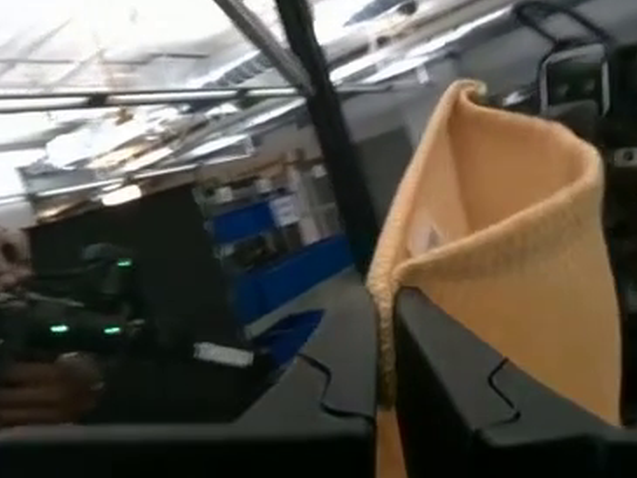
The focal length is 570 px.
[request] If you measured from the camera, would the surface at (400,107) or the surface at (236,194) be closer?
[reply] surface at (236,194)
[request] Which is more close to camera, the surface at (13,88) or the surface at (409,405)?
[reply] surface at (409,405)
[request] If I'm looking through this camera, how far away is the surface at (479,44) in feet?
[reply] 16.2
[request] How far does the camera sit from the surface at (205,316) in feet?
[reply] 8.1
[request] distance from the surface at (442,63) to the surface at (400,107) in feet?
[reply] 1.9
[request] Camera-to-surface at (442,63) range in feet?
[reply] 16.9
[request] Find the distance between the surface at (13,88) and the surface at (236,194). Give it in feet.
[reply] 5.4
